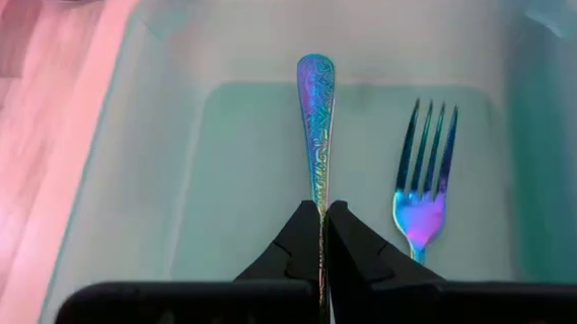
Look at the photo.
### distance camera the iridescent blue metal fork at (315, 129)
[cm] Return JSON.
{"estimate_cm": 12.1}

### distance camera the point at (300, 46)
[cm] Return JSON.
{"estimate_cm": 20.6}

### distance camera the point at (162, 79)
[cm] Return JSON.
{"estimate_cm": 21.2}

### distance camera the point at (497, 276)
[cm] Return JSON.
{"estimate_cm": 14.7}

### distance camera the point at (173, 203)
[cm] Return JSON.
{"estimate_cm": 18.3}

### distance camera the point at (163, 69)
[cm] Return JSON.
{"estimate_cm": 21.5}

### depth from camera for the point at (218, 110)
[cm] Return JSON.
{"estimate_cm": 19.8}

